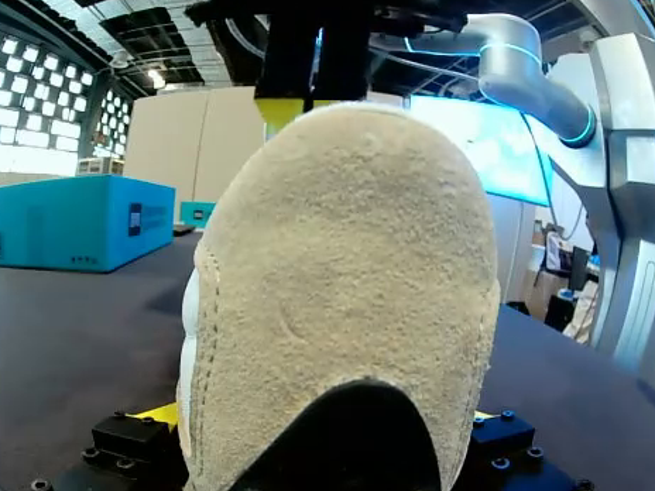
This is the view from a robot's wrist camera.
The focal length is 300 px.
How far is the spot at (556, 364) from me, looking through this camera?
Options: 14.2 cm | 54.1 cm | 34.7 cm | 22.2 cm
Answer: 22.2 cm
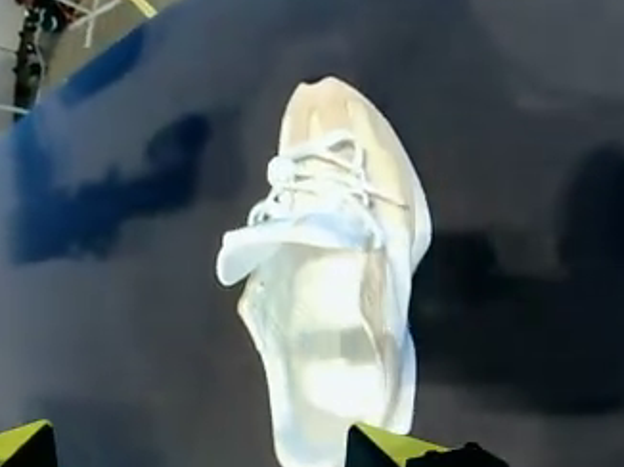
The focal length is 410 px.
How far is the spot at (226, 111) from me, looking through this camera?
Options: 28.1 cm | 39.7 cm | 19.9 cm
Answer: 39.7 cm
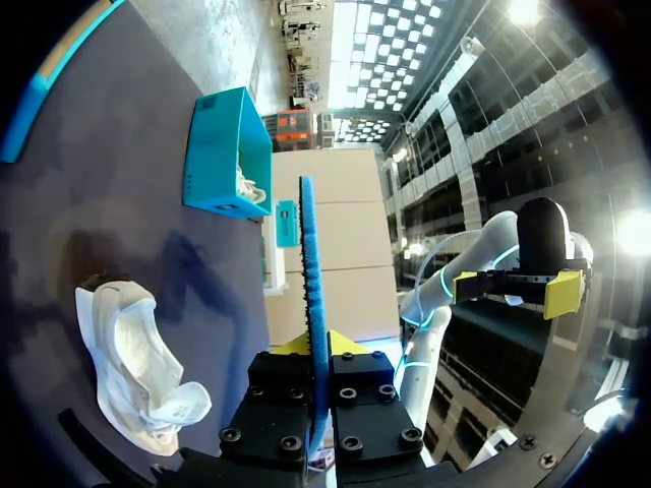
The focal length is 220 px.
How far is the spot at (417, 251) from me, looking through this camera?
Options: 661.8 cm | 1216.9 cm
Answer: 661.8 cm
